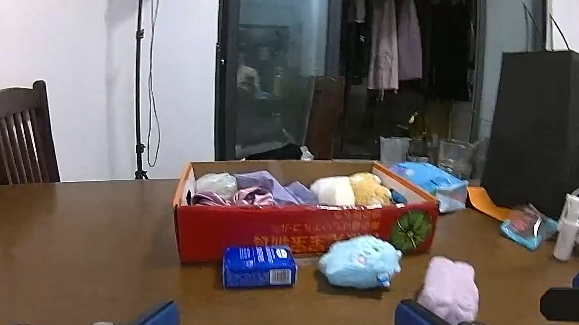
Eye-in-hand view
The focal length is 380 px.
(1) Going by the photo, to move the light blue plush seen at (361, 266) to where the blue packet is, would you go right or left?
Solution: Left
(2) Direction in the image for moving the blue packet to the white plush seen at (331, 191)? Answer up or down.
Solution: Up
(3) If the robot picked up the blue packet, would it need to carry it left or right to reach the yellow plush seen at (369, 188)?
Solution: Right
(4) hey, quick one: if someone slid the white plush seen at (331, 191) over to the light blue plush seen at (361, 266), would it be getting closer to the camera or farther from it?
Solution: Closer
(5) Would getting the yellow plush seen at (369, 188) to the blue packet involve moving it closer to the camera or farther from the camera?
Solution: Closer
